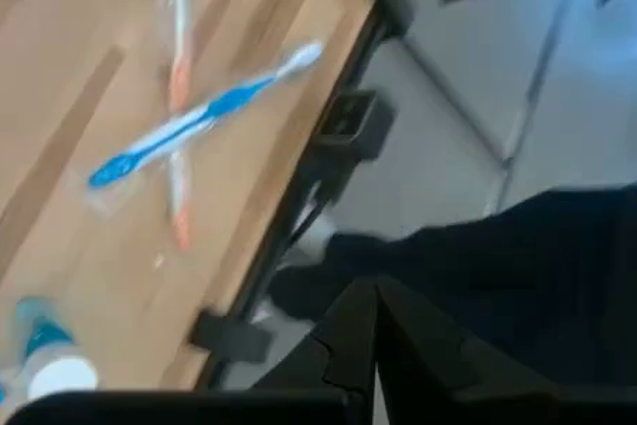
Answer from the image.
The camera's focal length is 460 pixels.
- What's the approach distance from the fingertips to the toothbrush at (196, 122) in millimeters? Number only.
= 174
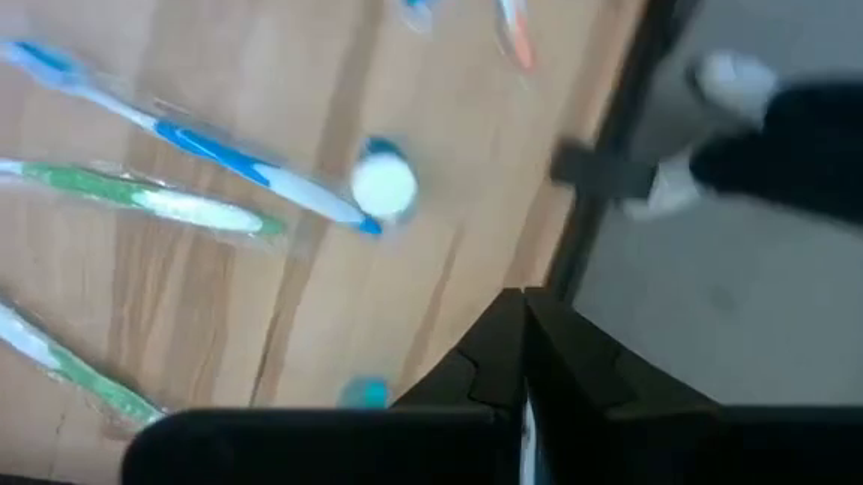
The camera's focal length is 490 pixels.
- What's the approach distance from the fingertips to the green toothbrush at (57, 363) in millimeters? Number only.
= 111
